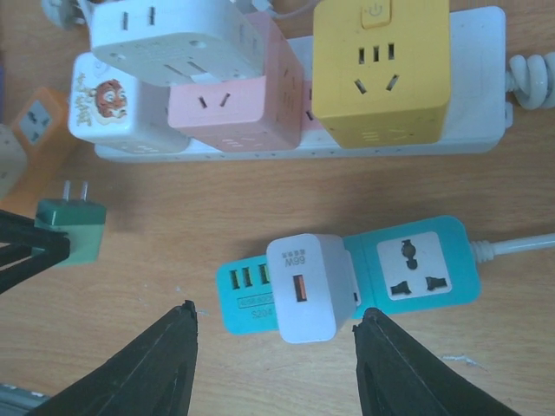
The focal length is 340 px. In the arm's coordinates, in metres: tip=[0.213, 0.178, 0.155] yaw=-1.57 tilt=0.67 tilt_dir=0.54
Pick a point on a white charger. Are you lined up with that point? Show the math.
White charger: at (304, 286)
Going straight down, the gripper lands at: (333, 294)
Gap right in the picture ≈ -0.013 m
Gap up in the picture ≈ 0.003 m
Picture right, in the arm's axes = (cos(yaw), sin(yaw)) = (cos(-1.57), sin(-1.57)) = (0.001, -1.000)
Picture up, in the arm's axes = (-sin(yaw), cos(yaw)) = (1.000, 0.001)
Move = gap right · picture right + gap up · picture up = -0.013 · (0.001, -1.000) + 0.003 · (1.000, 0.001) = (0.003, 0.013) m
New position = tip + move = (0.213, 0.178) + (0.003, 0.013) = (0.216, 0.191) m
Distance to move = √(0.003² + 0.013²) = 0.013 m
Lined up (within 0.02 m)? 0.013 < 0.02, so yes
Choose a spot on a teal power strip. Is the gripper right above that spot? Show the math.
Teal power strip: at (425, 274)
Going straight down, the gripper lands at: (333, 294)
Gap right in the picture ≈ 0.040 m
Gap up in the picture ≈ 0.006 m
Picture right, in the arm's axes = (cos(yaw), sin(yaw)) = (cos(-1.57), sin(-1.57)) = (0.001, -1.000)
Picture up, in the arm's axes = (-sin(yaw), cos(yaw)) = (1.000, 0.001)
Move = gap right · picture right + gap up · picture up = 0.040 · (0.001, -1.000) + 0.006 · (1.000, 0.001) = (0.006, -0.040) m
New position = tip + move = (0.213, 0.178) + (0.006, -0.040) = (0.219, 0.138) m
Distance to move = √(0.006² + (-0.040)²) = 0.040 m
Lined up (within 0.02 m)? 0.040 ≥ 0.02, so no
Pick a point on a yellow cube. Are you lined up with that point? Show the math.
Yellow cube: at (381, 69)
Going straight down, the gripper lands at: (333, 294)
Gap right in the picture ≈ 0.026 m
Gap up in the picture ≈ 0.098 m
Picture right, in the arm's axes = (cos(yaw), sin(yaw)) = (cos(-1.57), sin(-1.57)) = (0.001, -1.000)
Picture up, in the arm's axes = (-sin(yaw), cos(yaw)) = (1.000, 0.001)
Move = gap right · picture right + gap up · picture up = 0.026 · (0.001, -1.000) + 0.098 · (1.000, 0.001) = (0.098, -0.026) m
New position = tip + move = (0.213, 0.178) + (0.098, -0.026) = (0.311, 0.152) m
Distance to move = √(0.098² + (-0.026)²) = 0.101 m
Lined up (within 0.02 m)? 0.101 ≥ 0.02, so no
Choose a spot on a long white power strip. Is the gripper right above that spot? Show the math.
Long white power strip: at (473, 90)
Going straight down, the gripper lands at: (333, 294)
Gap right in the picture ≈ 0.070 m
Gap up in the picture ≈ 0.107 m
Picture right, in the arm's axes = (cos(yaw), sin(yaw)) = (cos(-1.57), sin(-1.57)) = (0.001, -1.000)
Picture up, in the arm's axes = (-sin(yaw), cos(yaw)) = (1.000, 0.001)
Move = gap right · picture right + gap up · picture up = 0.070 · (0.001, -1.000) + 0.107 · (1.000, 0.001) = (0.107, -0.070) m
New position = tip + move = (0.213, 0.178) + (0.107, -0.070) = (0.320, 0.108) m
Distance to move = √(0.107² + (-0.070)²) = 0.128 m
Lined up (within 0.02 m)? 0.128 ≥ 0.02, so no
